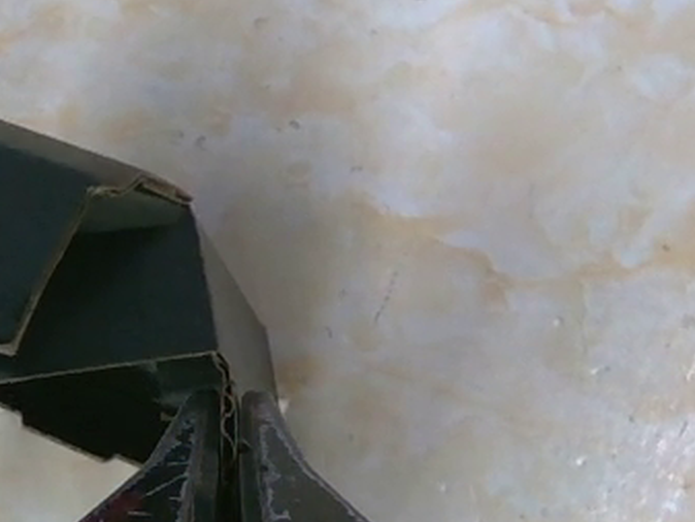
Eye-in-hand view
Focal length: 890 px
| closer to viewer pixel 71,333 vs pixel 646,518 | pixel 71,333 |
| pixel 380,454 depth (from camera) | 255 mm |
| pixel 458,446 depth estimate | 253 mm |
